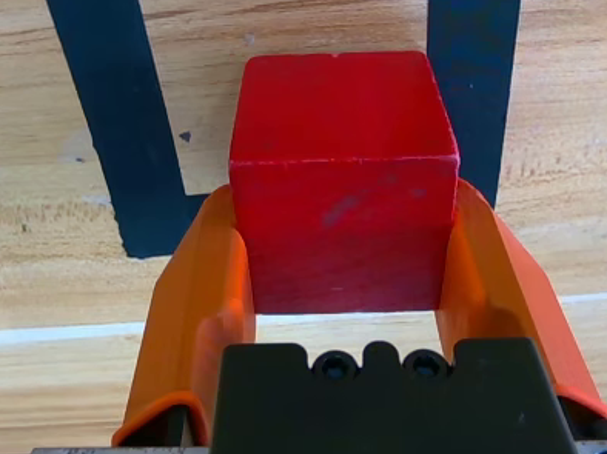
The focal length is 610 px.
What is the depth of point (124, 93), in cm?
14.2
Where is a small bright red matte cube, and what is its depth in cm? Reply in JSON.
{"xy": [342, 163], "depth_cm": 10.3}
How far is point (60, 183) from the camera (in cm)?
15.7
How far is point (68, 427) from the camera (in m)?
0.217
